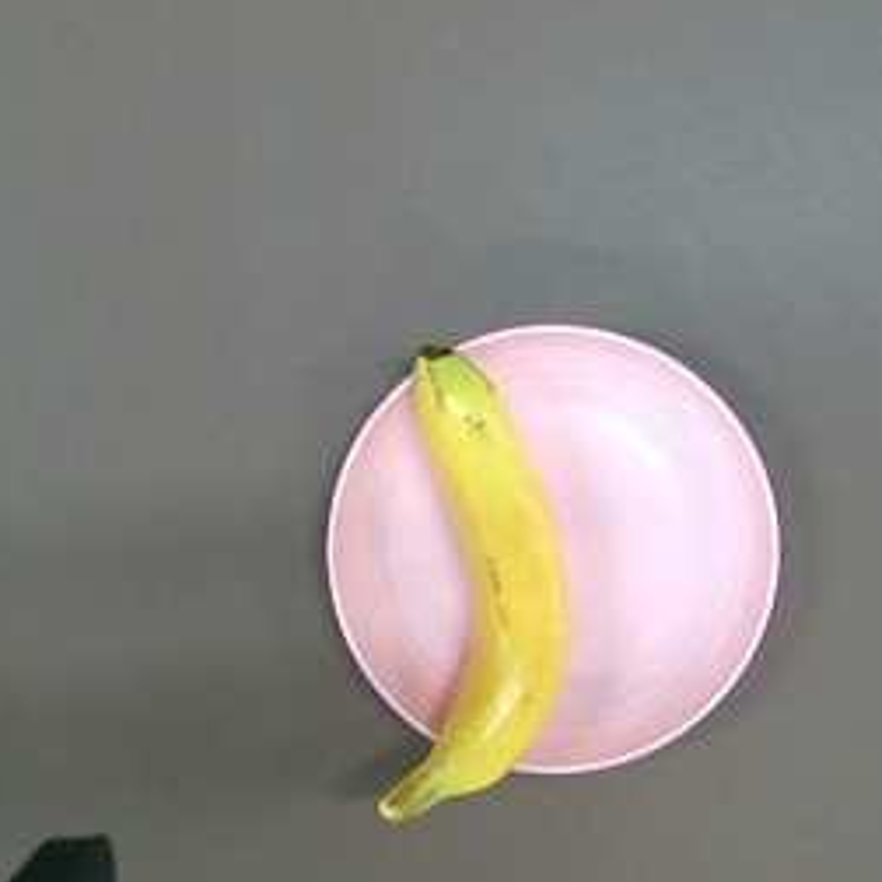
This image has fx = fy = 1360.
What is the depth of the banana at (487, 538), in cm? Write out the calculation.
Real size ≈ 16.6 cm
Opposite edges: (468, 791), (499, 397)
Size in the image = √((499 − 468)² + (791 − 397)²) = 395 px
Depth = focal length × real size / size in the image = 1360 × 16.6 / 395 = 57.2 cm
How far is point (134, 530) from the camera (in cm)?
61.0
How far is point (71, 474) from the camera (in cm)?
60.9
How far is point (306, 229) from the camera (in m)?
0.608
